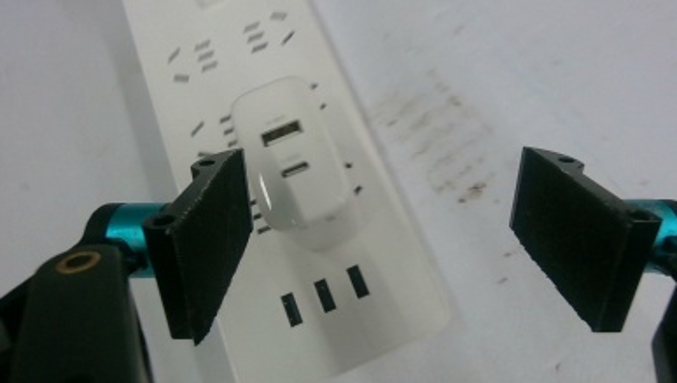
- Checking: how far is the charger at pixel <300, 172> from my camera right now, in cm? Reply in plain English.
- From where the picture was taken, the charger at pixel <300, 172> is about 16.3 cm away.
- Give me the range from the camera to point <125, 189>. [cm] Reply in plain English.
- From the lens, point <125, 189> is about 20.0 cm away.
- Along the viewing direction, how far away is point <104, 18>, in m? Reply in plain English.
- Looking through the camera, point <104, 18> is about 0.231 m away.
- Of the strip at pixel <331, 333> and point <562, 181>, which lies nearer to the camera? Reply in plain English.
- Of the strip at pixel <331, 333> and point <562, 181>, the camera is closer to point <562, 181>.
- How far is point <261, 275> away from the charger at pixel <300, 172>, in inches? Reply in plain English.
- Measured in 3D, the distance from point <261, 275> to the charger at pixel <300, 172> is 1.8 in.
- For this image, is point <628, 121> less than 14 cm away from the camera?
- No.
